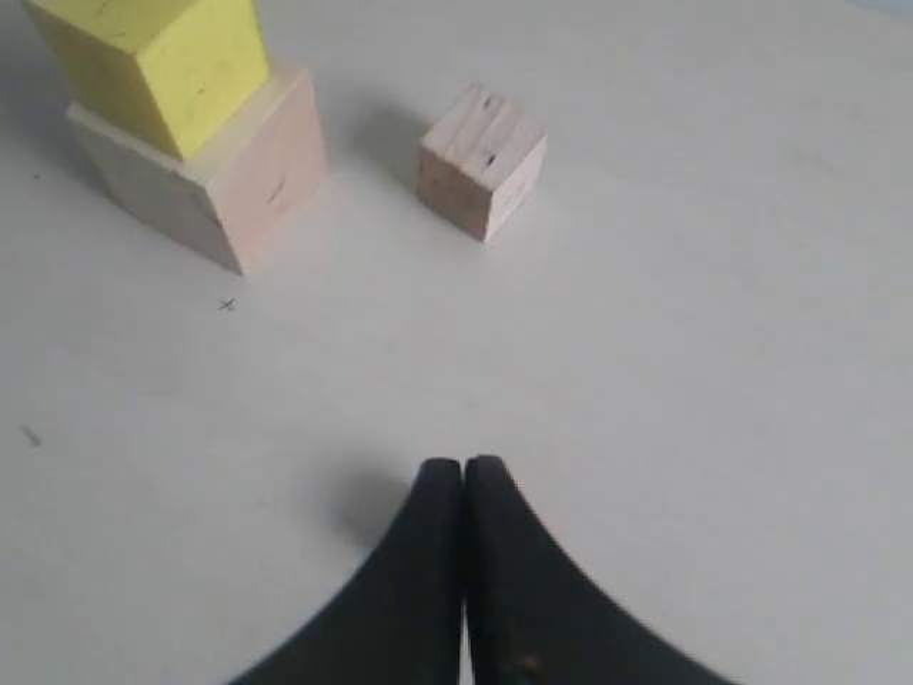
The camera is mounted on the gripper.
Query: Answer right or left: which side of the pale wood cube at (482, 153) is the gripper on in the image?
Result: left
Query: If the robot picked up the pale wood cube at (482, 153), would it need to carry it left or right to reach the yellow cube at (163, 67)?
Result: left
Query: Left or right: which way does the large cube at (223, 200) travel to reach the pale wood cube at (482, 153) in this shot?
Result: right
Query: Measured from the yellow cube at (163, 67), is the large cube at (223, 200) up or down in the camera frame?
Result: down
